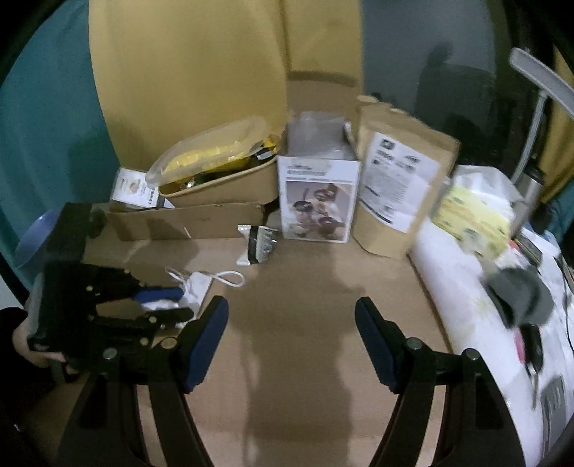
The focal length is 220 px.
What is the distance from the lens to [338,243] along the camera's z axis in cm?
30.3

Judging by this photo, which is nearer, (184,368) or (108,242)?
(184,368)

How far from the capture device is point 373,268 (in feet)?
0.89

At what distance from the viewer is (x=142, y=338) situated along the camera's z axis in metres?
0.14

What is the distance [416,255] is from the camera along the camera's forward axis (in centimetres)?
25.6

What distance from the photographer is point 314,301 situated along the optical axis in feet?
0.79

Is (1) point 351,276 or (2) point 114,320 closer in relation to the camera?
(2) point 114,320

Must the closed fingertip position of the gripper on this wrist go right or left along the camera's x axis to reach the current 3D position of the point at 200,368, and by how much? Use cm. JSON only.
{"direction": "left", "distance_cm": 3.7}

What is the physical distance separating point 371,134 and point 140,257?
1.226 ft

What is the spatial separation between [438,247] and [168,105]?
1.399ft

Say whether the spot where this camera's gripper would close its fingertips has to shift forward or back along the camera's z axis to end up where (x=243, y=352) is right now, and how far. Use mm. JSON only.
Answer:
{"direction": "forward", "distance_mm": 66}

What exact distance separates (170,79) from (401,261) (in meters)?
0.42

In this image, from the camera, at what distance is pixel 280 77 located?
0.22m

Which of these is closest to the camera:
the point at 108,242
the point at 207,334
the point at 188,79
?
the point at 207,334

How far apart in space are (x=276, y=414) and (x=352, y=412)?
0.07 m

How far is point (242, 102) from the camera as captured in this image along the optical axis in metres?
0.25

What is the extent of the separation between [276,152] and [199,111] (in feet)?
0.49

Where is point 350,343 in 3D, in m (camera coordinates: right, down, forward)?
(0.061, 0.106, 0.201)

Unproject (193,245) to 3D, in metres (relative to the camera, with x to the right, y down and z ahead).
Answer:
(-0.142, 0.008, 0.302)

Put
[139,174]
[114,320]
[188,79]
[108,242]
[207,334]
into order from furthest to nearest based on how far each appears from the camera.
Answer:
[108,242], [139,174], [188,79], [114,320], [207,334]

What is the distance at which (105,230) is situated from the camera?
32.7cm

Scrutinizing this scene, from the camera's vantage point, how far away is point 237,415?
148 millimetres

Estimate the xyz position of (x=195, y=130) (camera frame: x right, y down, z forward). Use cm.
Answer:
(-14.4, -16.6, 28.2)

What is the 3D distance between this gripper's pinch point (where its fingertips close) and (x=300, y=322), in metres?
0.10

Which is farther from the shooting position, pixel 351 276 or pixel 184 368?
pixel 351 276

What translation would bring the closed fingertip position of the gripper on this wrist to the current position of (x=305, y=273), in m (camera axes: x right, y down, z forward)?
(0.017, 0.005, 0.139)

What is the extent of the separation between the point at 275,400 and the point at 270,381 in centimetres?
2.0
